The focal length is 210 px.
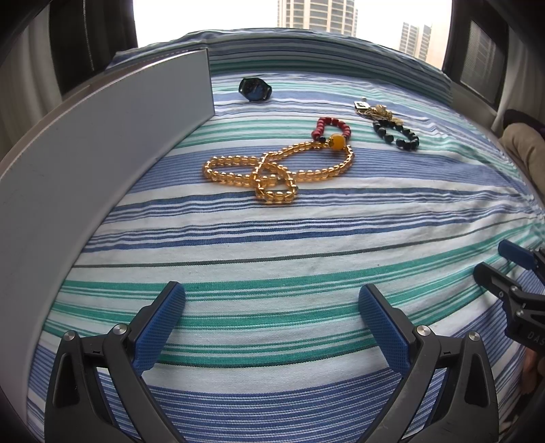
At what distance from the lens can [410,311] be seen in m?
0.096

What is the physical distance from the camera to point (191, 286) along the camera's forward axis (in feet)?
0.360

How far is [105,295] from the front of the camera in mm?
101

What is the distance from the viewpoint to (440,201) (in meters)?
0.151

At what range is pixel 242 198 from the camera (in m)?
0.149

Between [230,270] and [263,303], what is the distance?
2.7cm

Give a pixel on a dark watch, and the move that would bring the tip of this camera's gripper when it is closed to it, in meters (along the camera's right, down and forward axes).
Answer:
(255, 89), offset (-0.019, -0.235, 0.129)

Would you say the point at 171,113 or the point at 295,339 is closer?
the point at 295,339

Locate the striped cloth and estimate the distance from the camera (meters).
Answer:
(306, 239), 0.129 meters

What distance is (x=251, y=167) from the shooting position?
0.172m

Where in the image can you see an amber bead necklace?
[272,170]

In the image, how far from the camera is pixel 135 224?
5.36 inches

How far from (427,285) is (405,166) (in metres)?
0.132

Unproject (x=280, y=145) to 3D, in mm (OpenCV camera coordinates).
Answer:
(11, -78, 193)

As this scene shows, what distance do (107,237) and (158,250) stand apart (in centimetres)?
5.4

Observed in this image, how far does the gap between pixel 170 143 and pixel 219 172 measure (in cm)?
7.9

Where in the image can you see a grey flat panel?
(102, 142)

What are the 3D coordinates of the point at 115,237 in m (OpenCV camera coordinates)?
(-0.116, 0.008, 0.128)

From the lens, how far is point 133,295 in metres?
0.104

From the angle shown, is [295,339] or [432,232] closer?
[295,339]

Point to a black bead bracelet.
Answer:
(395, 134)

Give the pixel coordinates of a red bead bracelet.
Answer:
(332, 127)

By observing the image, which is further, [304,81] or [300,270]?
[304,81]
